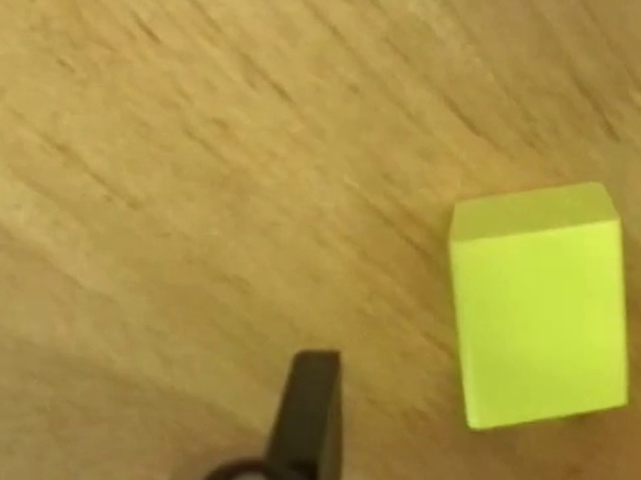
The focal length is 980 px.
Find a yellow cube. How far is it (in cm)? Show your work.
Position in the image: (534, 242)
Edge pixels: (456, 313), (624, 298)
Size in the image = √((624 - 456)² + (313 - 298)²) = 169 px
True size ≈ 2.8 cm
Distance from the camera = focal length × true size / size in the image = 980 × 2.8 / 169 = 16.2 cm
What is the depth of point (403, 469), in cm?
19.9
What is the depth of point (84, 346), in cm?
18.3
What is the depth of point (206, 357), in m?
0.187
